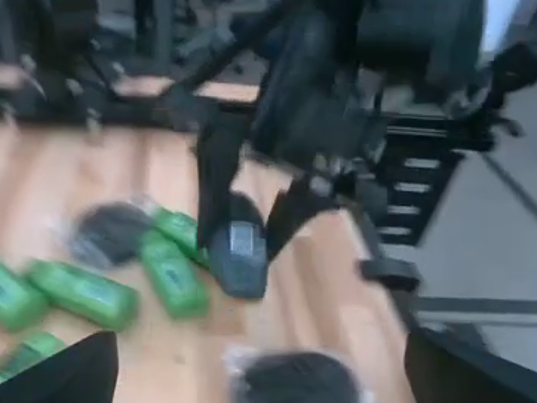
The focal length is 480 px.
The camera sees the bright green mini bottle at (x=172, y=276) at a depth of 413 mm.
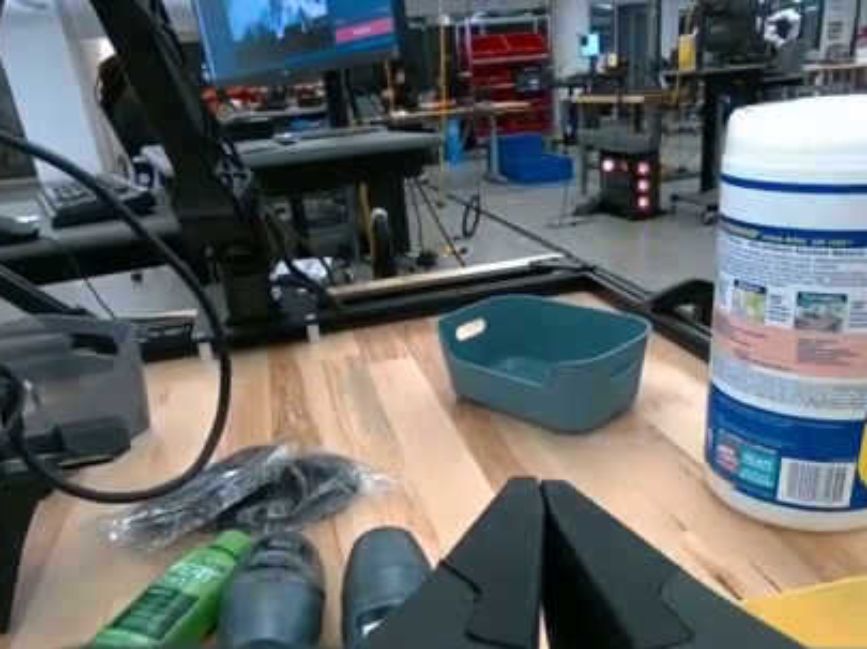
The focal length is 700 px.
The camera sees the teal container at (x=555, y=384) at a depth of 472 mm.
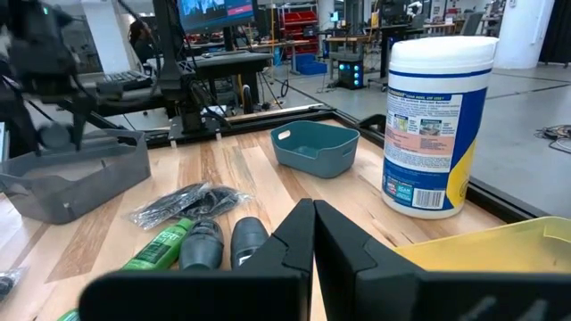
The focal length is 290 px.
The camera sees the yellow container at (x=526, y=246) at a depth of 257 mm.
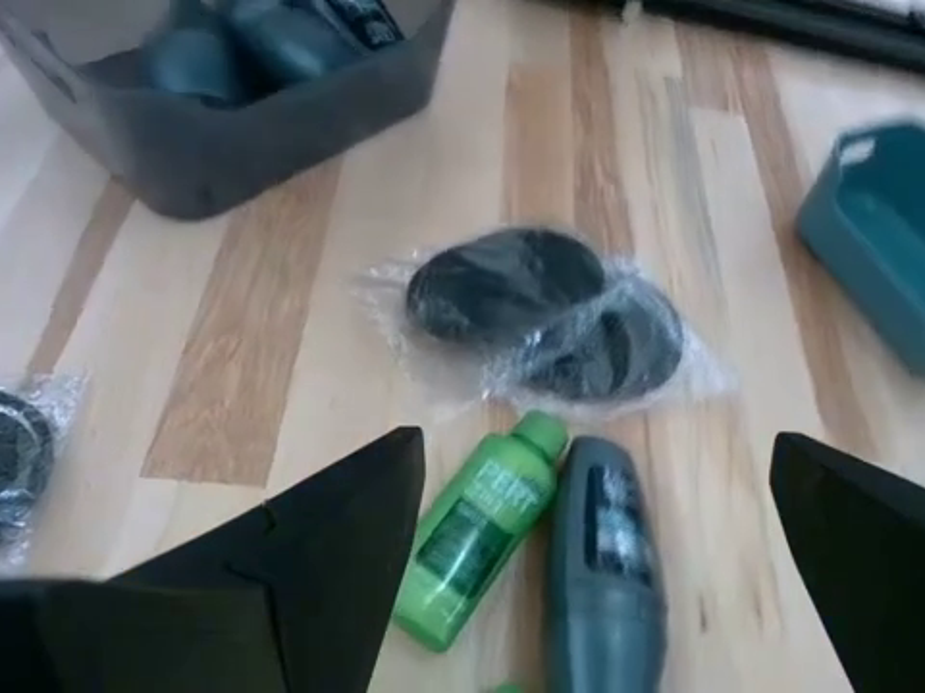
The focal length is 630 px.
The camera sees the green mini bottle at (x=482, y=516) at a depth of 235 mm.
